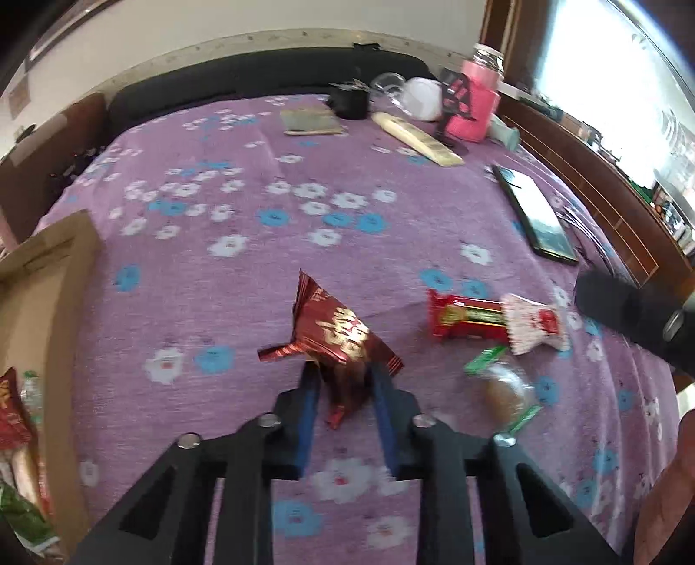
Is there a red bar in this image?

yes

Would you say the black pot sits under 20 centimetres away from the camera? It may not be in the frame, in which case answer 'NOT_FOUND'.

no

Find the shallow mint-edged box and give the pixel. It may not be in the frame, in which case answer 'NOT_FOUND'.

NOT_FOUND

